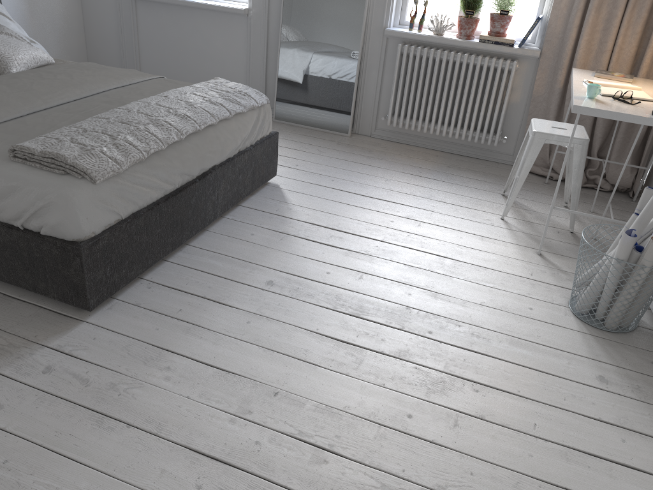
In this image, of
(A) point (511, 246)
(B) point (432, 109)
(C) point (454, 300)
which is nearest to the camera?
(C) point (454, 300)

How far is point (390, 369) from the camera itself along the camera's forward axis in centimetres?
207

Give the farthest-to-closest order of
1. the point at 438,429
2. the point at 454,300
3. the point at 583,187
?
the point at 583,187
the point at 454,300
the point at 438,429

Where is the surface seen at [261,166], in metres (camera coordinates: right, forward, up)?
(-0.38, 3.27, 0.44)

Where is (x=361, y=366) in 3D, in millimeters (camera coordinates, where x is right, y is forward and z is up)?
(130, 2076, -453)

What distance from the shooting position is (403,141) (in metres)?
4.42

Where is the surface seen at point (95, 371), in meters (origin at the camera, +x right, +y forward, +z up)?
(-0.79, 1.92, -0.44)

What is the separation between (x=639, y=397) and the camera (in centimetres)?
205

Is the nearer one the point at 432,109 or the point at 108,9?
the point at 432,109

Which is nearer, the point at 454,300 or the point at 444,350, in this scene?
the point at 444,350

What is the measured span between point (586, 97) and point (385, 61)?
1.78 metres

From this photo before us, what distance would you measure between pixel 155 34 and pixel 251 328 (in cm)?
359

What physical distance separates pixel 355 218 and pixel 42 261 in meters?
1.62

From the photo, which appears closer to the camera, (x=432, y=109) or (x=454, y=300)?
(x=454, y=300)

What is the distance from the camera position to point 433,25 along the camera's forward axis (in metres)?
4.00

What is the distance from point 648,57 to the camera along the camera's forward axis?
11.3ft

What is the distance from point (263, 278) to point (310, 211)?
760mm

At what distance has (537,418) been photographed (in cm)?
191

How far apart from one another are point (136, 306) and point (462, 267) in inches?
60.0

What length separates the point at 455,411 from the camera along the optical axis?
1.92 meters

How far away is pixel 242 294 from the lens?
2410 mm

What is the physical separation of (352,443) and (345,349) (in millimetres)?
453

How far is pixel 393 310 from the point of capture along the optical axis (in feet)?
7.88
